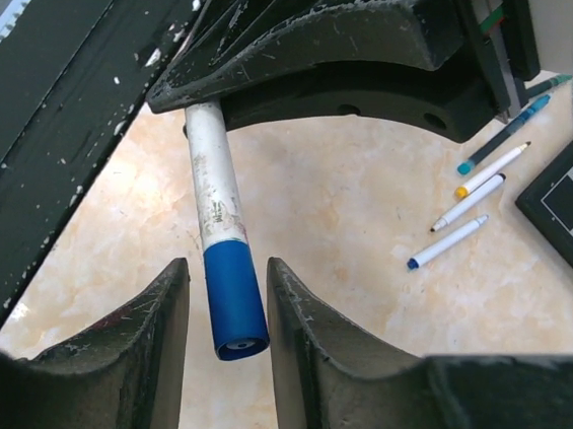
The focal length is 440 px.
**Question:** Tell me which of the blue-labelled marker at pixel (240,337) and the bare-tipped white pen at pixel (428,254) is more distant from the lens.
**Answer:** I think the bare-tipped white pen.

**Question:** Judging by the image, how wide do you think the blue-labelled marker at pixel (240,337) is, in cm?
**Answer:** 1.3 cm, roughly.

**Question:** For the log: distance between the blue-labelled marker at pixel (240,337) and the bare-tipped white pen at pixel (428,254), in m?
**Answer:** Roughly 0.292 m.

